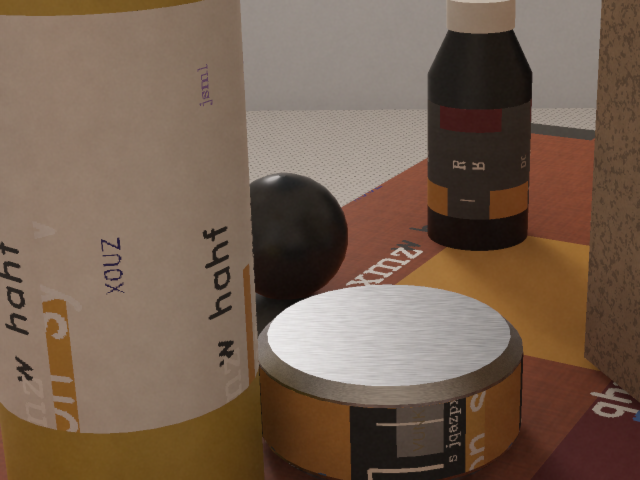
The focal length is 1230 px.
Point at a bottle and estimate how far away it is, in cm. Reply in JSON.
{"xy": [479, 130], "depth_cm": 53.4}
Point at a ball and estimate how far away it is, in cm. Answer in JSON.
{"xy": [295, 235], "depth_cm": 47.8}
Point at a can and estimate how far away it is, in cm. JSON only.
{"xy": [390, 384], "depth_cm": 35.7}
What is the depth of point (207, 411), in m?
0.333
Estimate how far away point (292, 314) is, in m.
0.406
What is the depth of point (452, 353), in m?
0.375
